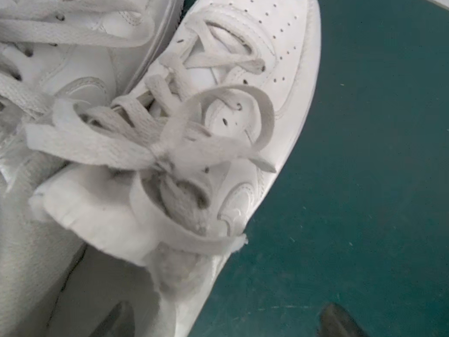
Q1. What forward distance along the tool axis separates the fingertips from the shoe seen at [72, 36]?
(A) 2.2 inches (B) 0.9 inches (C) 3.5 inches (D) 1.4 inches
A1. C

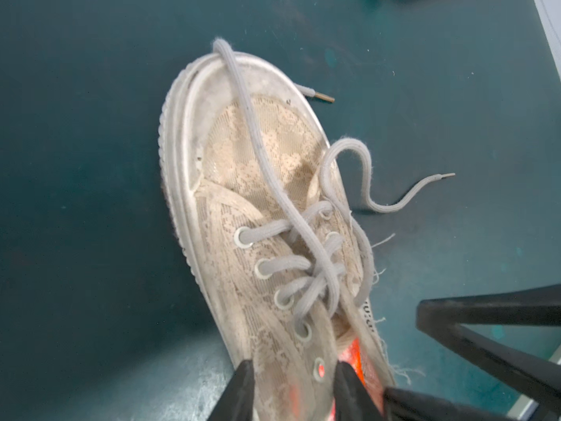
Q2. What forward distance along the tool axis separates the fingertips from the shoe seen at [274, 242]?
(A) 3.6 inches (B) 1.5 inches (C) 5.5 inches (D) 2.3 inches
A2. B

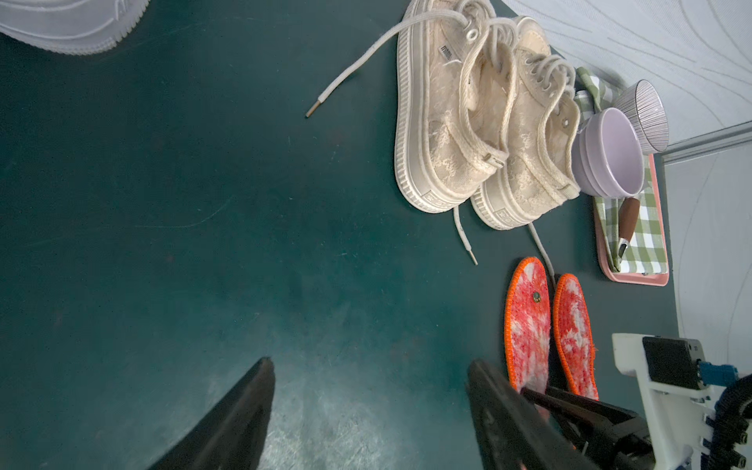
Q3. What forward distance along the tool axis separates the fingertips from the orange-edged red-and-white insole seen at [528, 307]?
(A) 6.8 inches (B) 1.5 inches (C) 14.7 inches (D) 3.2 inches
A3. A

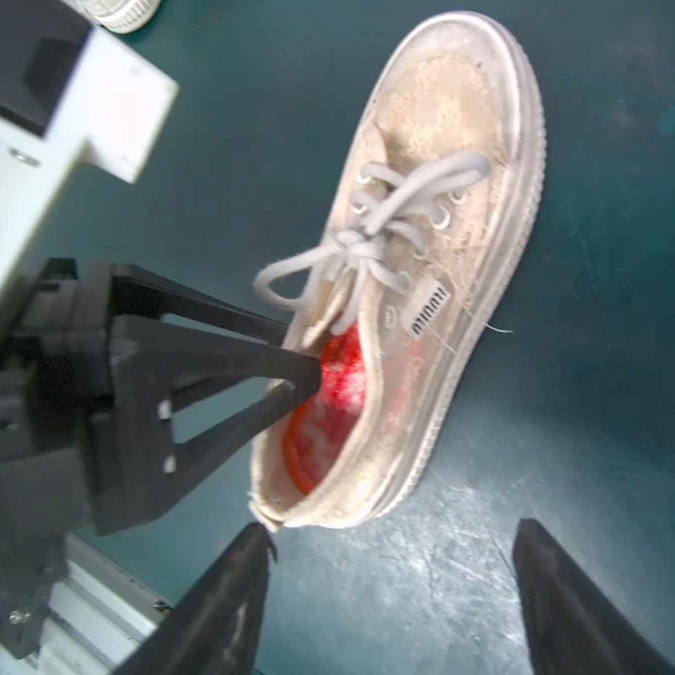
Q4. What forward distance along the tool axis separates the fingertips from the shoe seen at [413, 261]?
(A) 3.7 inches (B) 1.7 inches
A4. A

